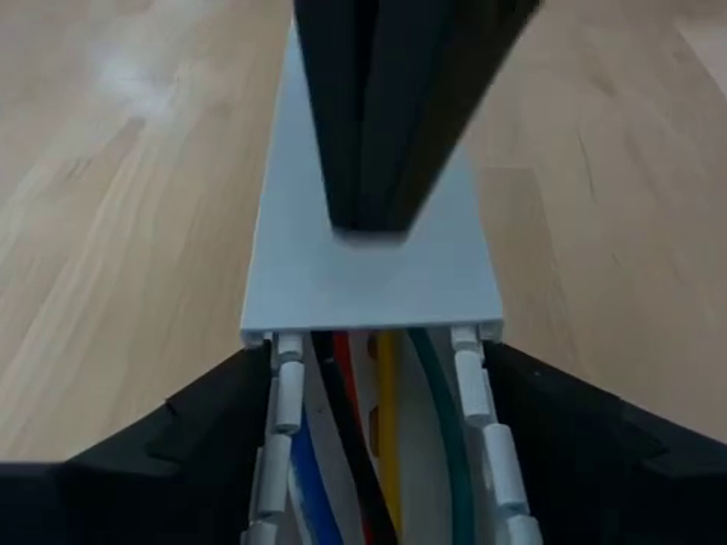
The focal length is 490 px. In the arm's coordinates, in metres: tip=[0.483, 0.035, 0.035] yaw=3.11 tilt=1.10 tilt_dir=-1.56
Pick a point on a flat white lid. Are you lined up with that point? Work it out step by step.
Flat white lid: at (370, 280)
Spot straight below the gripper: (381, 362)
Error right in the picture ≈ -0.002 m
Error up in the picture ≈ 0.006 m
Picture right, in the arm's axes = (cos(yaw), sin(yaw)) = (cos(3.11), sin(3.11)) = (-1.000, 0.032)
Picture up, in the arm's axes = (-sin(yaw), cos(yaw)) = (-0.032, -1.000)
Move = error right × picture right + error up × picture up = -0.002 × (-1.000, 0.032) + 0.006 × (-0.032, -1.000) = (0.002, -0.006) m
New position = tip + move = (0.483, 0.035) + (0.002, -0.006) = (0.485, 0.029) m
Length of the move = √(0.002² + (-0.006)²) = 0.006 m
Lined up (within 0.02 m)? 0.006 < 0.02, so yes
